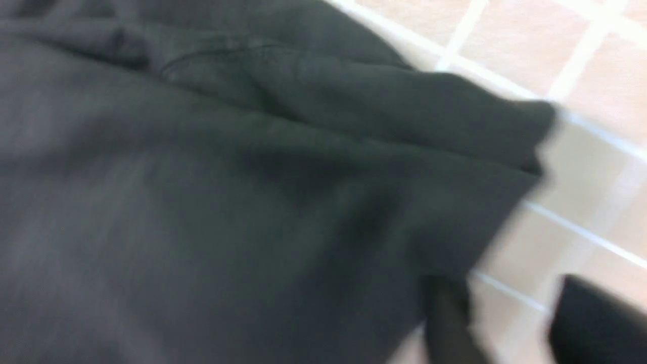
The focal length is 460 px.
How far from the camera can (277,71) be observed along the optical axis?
0.20m

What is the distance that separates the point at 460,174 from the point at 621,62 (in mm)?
86

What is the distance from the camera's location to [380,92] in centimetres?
19.7

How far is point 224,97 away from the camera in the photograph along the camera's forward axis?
205 mm

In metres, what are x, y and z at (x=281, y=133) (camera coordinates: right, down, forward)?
(-0.022, -0.025, 0.198)

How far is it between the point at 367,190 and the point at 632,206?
0.405 ft

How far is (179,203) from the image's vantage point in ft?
0.66

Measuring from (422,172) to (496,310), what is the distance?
85 mm

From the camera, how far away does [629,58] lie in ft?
0.65

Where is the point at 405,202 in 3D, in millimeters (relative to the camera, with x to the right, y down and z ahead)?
(31, 5, 194)

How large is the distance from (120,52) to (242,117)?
66 mm

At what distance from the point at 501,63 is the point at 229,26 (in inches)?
4.93

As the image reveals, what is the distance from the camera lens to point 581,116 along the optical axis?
20.3cm

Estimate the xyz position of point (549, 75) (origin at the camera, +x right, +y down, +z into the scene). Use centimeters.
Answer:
(9.7, -5.2, 20.8)

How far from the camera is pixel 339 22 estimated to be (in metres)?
0.21

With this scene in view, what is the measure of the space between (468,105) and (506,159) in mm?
28

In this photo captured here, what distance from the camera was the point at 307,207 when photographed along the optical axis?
0.648ft

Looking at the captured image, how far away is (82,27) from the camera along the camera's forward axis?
209mm
